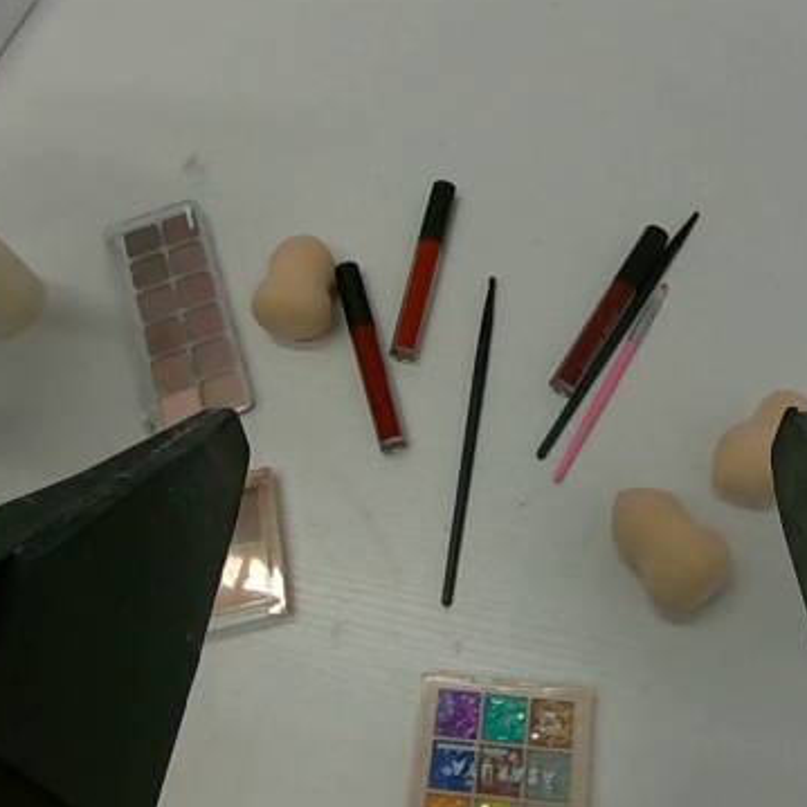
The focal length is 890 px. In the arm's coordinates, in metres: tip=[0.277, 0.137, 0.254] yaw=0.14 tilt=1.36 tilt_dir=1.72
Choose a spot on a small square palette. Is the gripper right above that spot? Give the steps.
Small square palette: pixel (502, 747)
Spot straight below the gripper: (534, 647)
Error right in the picture ≈ -0.013 m
Error up in the picture ≈ -0.038 m
Picture right, in the arm's axes = (cos(yaw), sin(yaw)) = (cos(0.14), sin(0.14)) = (0.990, 0.140)
Picture up, in the arm's axes = (-sin(yaw), cos(yaw)) = (-0.140, 0.990)
Move = error right × picture right + error up × picture up = -0.013 × (0.990, 0.140) + (-0.038) × (-0.140, 0.990) = (-0.008, -0.039) m
New position = tip + move = (0.277, 0.137) + (-0.008, -0.039) = (0.269, 0.098) m
Length of the move = √((-0.008)² + (-0.039)²) = 0.040 m
Lined up (within 0.02 m)? 0.040 ≥ 0.02, so no
